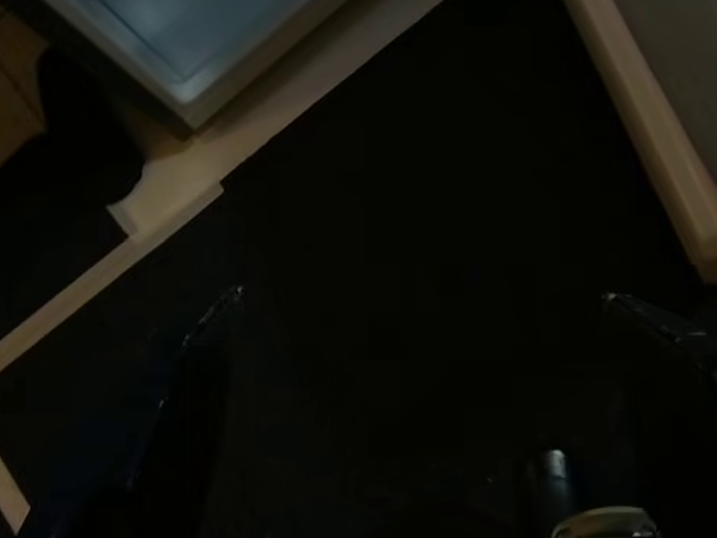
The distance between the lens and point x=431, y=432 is 44.6 centimetres.
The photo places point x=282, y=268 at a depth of 46.8 centimetres.
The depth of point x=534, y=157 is 45.2 centimetres.
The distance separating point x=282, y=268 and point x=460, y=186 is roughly 14.8 centimetres.
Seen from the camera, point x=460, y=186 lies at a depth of 45.7 centimetres.
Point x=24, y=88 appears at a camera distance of 51.5 centimetres.
